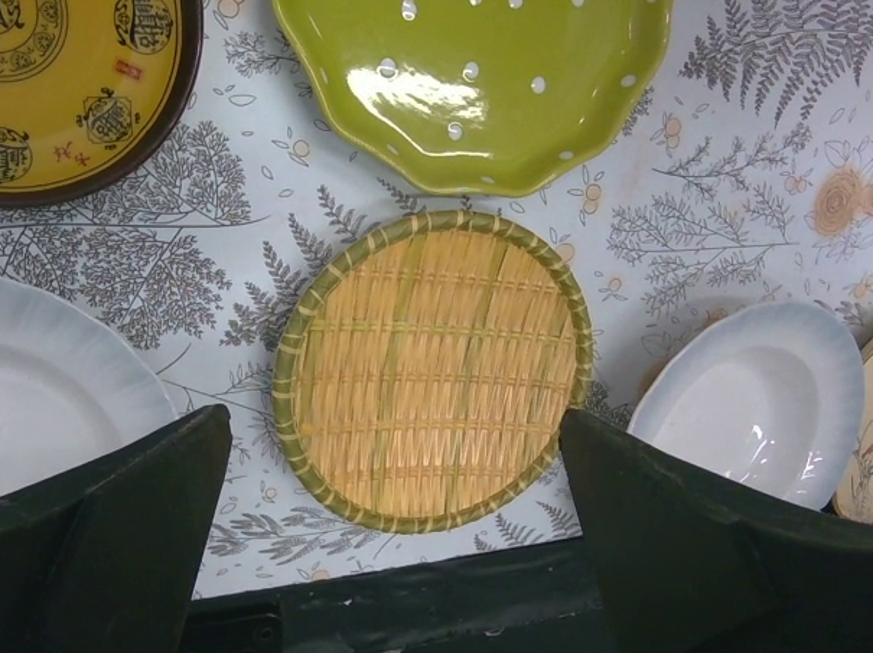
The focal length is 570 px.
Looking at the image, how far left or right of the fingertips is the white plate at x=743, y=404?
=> Approximately 24.1 cm right.
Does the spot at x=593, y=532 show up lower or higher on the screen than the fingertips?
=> In the image, the spot at x=593, y=532 appears lower than the fingertips.
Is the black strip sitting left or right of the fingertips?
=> Right, that's it.
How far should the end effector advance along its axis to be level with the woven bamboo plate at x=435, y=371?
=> 10.7 cm.
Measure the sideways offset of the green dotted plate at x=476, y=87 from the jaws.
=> 3.7 cm right, more or less.
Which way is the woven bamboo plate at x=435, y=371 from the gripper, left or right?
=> Easy: right.
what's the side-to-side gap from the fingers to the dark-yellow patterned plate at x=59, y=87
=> Looks like 13.3 cm left.
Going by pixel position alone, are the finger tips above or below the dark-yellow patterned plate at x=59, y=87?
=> In the shot, the finger tips are below the dark-yellow patterned plate at x=59, y=87.
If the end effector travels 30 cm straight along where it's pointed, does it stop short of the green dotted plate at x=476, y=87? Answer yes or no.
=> No
